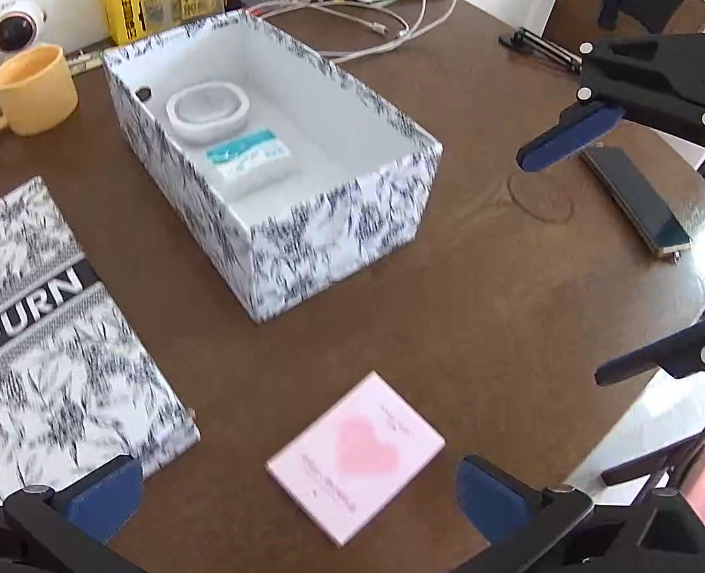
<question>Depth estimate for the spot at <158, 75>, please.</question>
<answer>That's 426 mm.</answer>
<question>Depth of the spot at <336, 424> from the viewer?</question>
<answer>294 mm or so.</answer>
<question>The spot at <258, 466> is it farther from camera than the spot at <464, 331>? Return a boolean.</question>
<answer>False</answer>
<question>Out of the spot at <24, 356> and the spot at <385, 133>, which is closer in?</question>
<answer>Looks like the spot at <24, 356>.</answer>
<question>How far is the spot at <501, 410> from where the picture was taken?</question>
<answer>334 mm from the camera.</answer>
